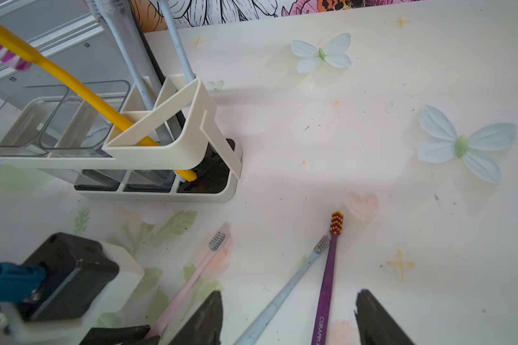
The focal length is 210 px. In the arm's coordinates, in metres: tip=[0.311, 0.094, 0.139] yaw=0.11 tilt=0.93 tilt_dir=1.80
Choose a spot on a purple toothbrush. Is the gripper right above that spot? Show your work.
Purple toothbrush: at (327, 288)
Spot straight below the gripper: (311, 294)
Offset right in the image ≈ 0.017 m
Offset up in the image ≈ 0.006 m
Image right, in the arm's axes = (cos(yaw), sin(yaw)) = (cos(0.11), sin(0.11)) = (0.994, 0.110)
Image up, in the arm's axes = (-sin(yaw), cos(yaw)) = (-0.110, 0.994)
Move = offset right · image right + offset up · image up = 0.017 · (0.994, 0.110) + 0.006 · (-0.110, 0.994) = (0.016, 0.008) m
Target = tip + move = (0.311, 0.094) + (0.016, 0.008) = (0.327, 0.102) m
Length of the move = √(0.016² + 0.008²) = 0.018 m
Lined up (within 0.02 m)? 0.018 < 0.02, so yes
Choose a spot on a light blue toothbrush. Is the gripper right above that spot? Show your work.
Light blue toothbrush: at (279, 295)
Spot straight below the gripper: (311, 294)
Offset right in the image ≈ -0.031 m
Offset up in the image ≈ -0.001 m
Image right, in the arm's axes = (cos(yaw), sin(yaw)) = (cos(0.11), sin(0.11)) = (0.994, 0.110)
Image up, in the arm's axes = (-sin(yaw), cos(yaw)) = (-0.110, 0.994)
Move = offset right · image right + offset up · image up = -0.031 · (0.994, 0.110) + (-0.001) · (-0.110, 0.994) = (-0.031, -0.004) m
Target = tip + move = (0.311, 0.094) + (-0.031, -0.004) = (0.280, 0.090) m
Length of the move = √((-0.031)² + (-0.004)²) = 0.031 m
Lined up (within 0.02 m)? 0.031 ≥ 0.02, so no
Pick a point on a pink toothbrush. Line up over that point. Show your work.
Pink toothbrush: at (190, 281)
Spot straight below the gripper: (311, 294)
Offset right in the image ≈ -0.133 m
Offset up in the image ≈ 0.011 m
Image right, in the arm's axes = (cos(yaw), sin(yaw)) = (cos(0.11), sin(0.11)) = (0.994, 0.110)
Image up, in the arm's axes = (-sin(yaw), cos(yaw)) = (-0.110, 0.994)
Move = offset right · image right + offset up · image up = -0.133 · (0.994, 0.110) + 0.011 · (-0.110, 0.994) = (-0.133, -0.004) m
Target = tip + move = (0.311, 0.094) + (-0.133, -0.004) = (0.178, 0.090) m
Length of the move = √((-0.133)² + (-0.004)²) = 0.133 m
Lined up to begin with (within 0.02 m)? 0.133 ≥ 0.02, so no
